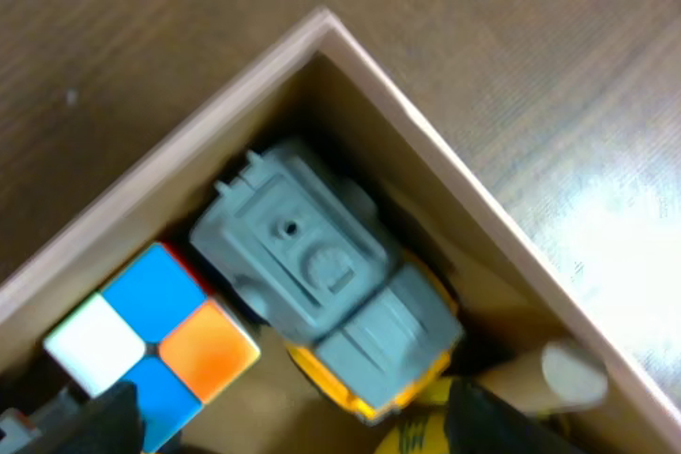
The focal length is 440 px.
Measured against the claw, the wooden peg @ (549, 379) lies right.
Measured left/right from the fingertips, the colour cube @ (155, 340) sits 0.04m left.
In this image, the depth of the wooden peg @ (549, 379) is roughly 0.11m.
